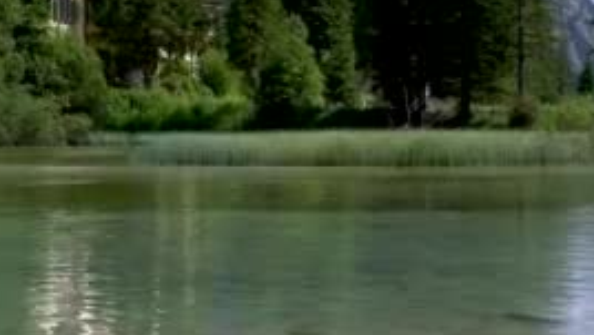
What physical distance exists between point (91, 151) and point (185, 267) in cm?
3484

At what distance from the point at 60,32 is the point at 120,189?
4024cm

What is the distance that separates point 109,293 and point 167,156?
75.7 feet

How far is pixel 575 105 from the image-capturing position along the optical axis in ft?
173

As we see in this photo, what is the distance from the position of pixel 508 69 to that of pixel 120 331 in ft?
152

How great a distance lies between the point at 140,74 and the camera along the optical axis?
73245mm

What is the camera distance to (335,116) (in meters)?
56.7

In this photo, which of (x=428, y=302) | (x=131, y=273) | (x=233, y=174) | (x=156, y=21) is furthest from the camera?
(x=156, y=21)

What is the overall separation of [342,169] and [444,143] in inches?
93.4

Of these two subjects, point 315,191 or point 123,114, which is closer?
point 315,191

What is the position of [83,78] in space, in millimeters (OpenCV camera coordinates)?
(-8828, -3693, 61677)

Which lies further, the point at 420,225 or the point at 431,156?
the point at 431,156

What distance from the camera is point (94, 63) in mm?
62899

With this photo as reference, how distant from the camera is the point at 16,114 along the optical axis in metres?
55.5

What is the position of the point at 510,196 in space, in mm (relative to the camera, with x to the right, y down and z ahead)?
(3474, 475, 23743)

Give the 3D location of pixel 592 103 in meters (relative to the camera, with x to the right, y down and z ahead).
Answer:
(11.28, -2.43, 55.33)

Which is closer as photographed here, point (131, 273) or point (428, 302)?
point (428, 302)

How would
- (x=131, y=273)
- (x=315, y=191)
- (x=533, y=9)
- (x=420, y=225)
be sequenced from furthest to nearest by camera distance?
(x=533, y=9)
(x=315, y=191)
(x=420, y=225)
(x=131, y=273)

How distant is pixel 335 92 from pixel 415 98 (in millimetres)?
20386

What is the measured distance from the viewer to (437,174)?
30776 millimetres

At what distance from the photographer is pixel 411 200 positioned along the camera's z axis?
2276 centimetres

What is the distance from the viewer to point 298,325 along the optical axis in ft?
33.9

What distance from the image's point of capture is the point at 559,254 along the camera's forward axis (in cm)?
1483
